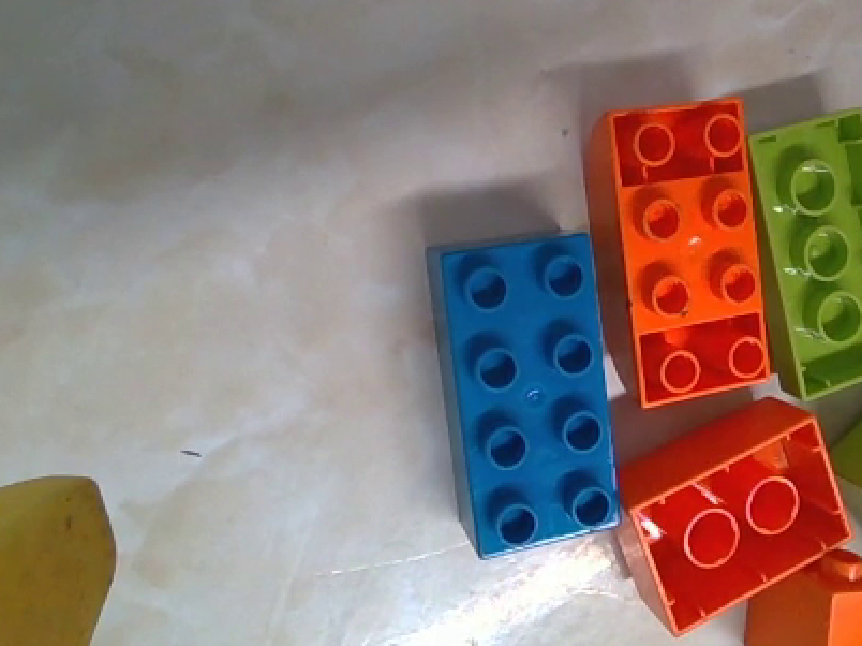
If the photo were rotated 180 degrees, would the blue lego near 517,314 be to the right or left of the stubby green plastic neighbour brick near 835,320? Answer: right
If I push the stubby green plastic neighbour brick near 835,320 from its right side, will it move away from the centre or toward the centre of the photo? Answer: toward the centre
